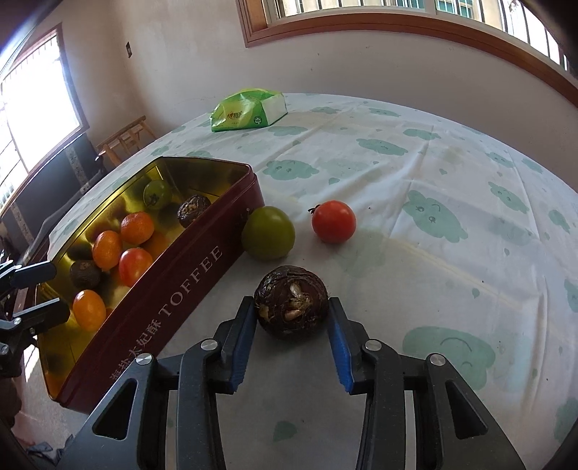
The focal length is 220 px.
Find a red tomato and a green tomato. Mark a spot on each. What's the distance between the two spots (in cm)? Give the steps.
Red tomato: at (334, 221), depth ≈ 14.7 cm
Green tomato: at (268, 233), depth ≈ 13.9 cm
Offset across the image ≈ 4.4 cm
Depth offset = 14.7 − 13.9 = 0.8 cm
Distance = √(offset across the image² + depth offset²) = √(4.4² + 0.8²) = 4.5 cm
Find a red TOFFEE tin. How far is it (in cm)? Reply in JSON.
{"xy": [173, 289], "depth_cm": 12.0}
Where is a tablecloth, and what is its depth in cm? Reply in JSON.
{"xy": [415, 174], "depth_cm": 20.7}
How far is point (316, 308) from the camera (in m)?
0.10
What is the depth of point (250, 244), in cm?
14.2
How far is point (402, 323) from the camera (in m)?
0.11
